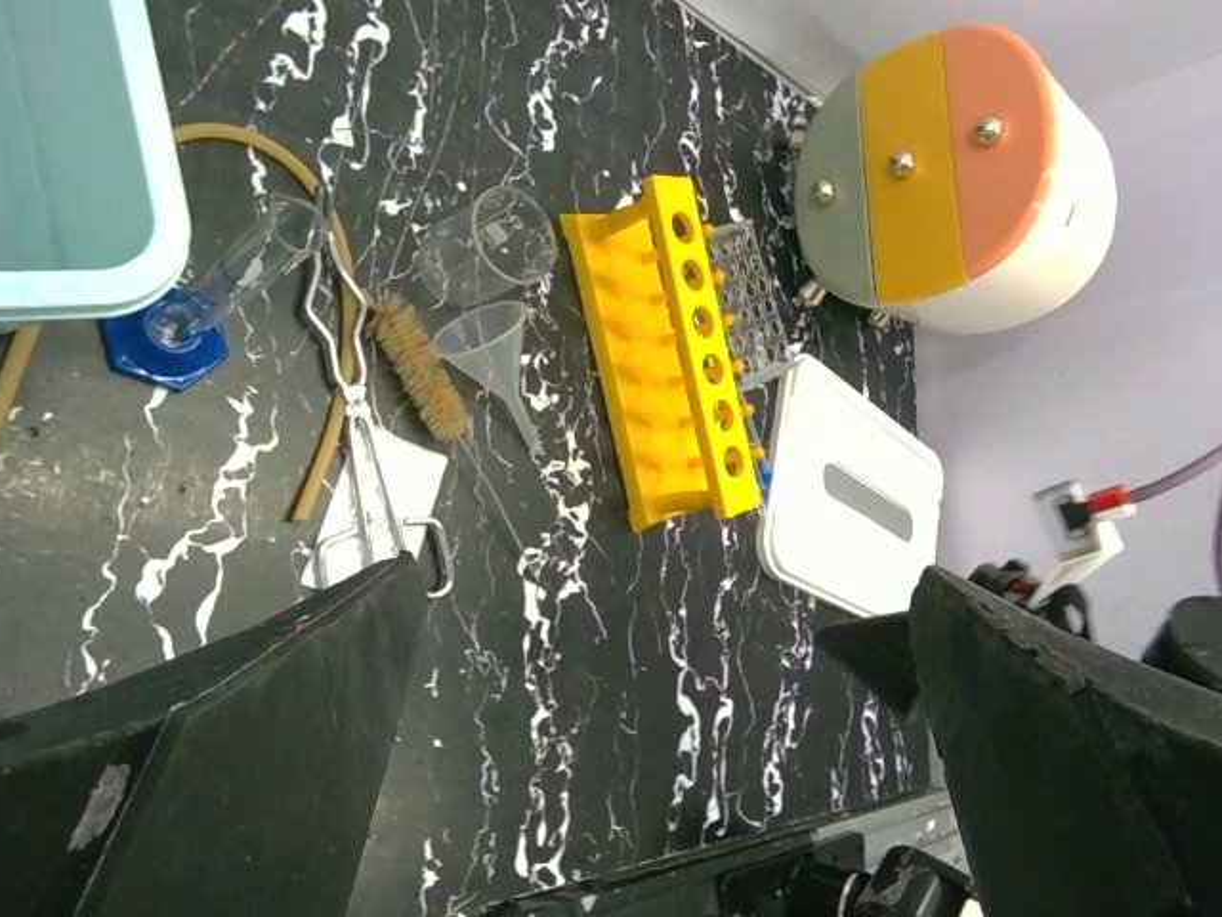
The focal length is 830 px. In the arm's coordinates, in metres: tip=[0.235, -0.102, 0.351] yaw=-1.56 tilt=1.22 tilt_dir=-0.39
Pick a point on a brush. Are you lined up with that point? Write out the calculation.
Brush: pixel (398, 329)
Where the gripper would land if it went straight down: (132, 587)
Gap right in the image ≈ 0.113 m
Gap up in the image ≈ 0.148 m
Image right, in the arm's axes = (cos(yaw), sin(yaw)) = (cos(-1.56), sin(-1.56)) = (0.011, -1.000)
Image up, in the arm's axes = (-sin(yaw), cos(yaw)) = (1.000, 0.011)
Move = gap right · image right + gap up · image up = 0.113 · (0.011, -1.000) + 0.148 · (1.000, 0.011) = (0.149, -0.111) m
Goal = tip + move = (0.235, -0.102) + (0.149, -0.111) = (0.384, -0.213) m
Distance to move = √(0.149² + (-0.111)²) = 0.186 m
Lined up (within 0.02 m)? 0.186 ≥ 0.02, so no
